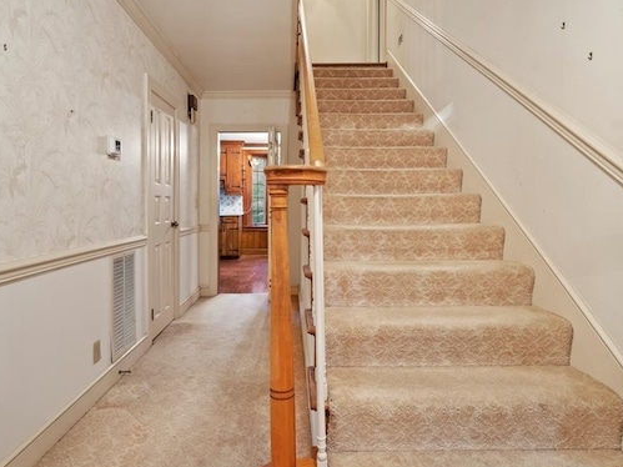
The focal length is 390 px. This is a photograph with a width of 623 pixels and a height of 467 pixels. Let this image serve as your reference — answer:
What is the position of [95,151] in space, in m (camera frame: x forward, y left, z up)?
(2.02, 1.16, 0.44)

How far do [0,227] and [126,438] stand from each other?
1064 mm

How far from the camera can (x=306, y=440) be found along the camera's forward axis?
1736mm

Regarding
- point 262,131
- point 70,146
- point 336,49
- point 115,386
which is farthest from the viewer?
point 336,49

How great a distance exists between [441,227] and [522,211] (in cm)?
41

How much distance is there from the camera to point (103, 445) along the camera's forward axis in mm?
1695

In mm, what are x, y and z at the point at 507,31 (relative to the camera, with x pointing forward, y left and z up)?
(2164, -1074, 1112)

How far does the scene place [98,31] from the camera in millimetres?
2030

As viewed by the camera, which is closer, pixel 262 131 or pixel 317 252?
pixel 317 252

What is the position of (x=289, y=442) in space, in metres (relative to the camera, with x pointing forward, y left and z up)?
(1.30, 0.08, -0.69)

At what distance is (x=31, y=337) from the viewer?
5.03ft

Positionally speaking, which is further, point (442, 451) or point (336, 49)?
point (336, 49)

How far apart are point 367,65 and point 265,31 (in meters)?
1.99

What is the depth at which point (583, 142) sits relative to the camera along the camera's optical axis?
163 cm

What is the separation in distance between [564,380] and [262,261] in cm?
653

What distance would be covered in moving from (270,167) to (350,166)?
5.53ft

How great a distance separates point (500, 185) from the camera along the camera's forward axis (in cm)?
229

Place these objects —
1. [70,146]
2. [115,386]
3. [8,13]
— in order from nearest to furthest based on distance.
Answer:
[8,13] → [70,146] → [115,386]

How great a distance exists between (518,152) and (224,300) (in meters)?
3.32

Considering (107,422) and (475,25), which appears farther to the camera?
(475,25)

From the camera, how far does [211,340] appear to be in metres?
3.07

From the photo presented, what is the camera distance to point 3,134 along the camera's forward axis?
1.35 m

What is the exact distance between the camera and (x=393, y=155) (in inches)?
114
